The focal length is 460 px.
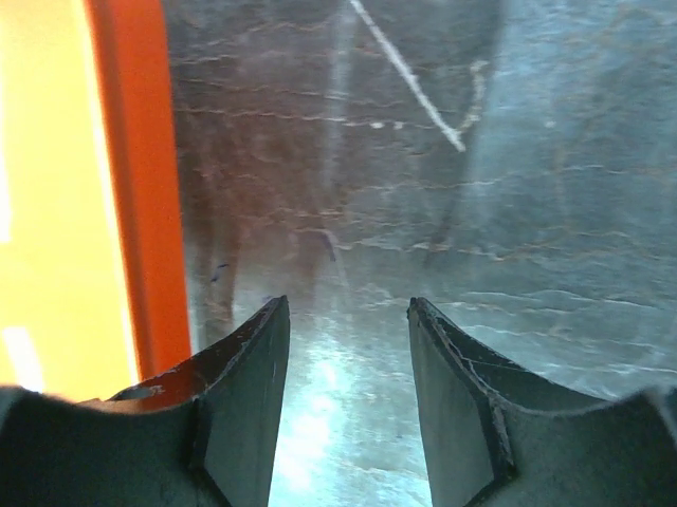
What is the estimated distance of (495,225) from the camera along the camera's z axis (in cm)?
13.9

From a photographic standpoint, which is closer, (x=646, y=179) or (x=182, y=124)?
(x=646, y=179)

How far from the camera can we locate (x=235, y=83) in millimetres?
163

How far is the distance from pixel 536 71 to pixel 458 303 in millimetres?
76

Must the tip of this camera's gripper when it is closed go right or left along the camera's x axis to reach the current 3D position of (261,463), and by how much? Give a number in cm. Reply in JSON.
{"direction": "left", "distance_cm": 2.0}

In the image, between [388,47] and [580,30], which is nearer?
[580,30]

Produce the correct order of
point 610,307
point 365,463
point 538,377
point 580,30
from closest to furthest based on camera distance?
1. point 538,377
2. point 580,30
3. point 610,307
4. point 365,463

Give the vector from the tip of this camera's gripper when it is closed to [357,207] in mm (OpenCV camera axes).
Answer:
(3, -33, 10)

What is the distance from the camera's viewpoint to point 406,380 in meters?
0.18

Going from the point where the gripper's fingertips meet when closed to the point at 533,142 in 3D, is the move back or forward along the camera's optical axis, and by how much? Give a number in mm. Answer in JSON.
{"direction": "back", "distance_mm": 24}

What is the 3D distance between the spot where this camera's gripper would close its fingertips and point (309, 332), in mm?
49

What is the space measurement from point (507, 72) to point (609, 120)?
0.03 m

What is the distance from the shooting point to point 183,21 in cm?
16.3

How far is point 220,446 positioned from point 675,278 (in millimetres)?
124

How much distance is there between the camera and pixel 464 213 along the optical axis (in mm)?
142

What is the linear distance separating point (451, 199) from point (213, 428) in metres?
0.10

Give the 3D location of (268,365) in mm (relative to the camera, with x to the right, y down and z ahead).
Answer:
(-16, 26, 105)

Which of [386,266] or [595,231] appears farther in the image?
[386,266]

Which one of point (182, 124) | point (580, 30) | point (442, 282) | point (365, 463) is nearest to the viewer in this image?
point (580, 30)

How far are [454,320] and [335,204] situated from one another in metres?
0.06

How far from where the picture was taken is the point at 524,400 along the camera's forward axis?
6.7 cm

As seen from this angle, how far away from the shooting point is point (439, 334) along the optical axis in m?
0.10

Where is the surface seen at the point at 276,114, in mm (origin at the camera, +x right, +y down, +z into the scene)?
(-21, -48, 160)

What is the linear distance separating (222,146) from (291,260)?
0.05 meters

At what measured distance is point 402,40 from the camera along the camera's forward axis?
5.16 inches

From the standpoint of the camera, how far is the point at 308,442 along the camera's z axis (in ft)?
0.73

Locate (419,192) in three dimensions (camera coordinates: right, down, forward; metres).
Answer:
(0.026, -0.020, 0.147)
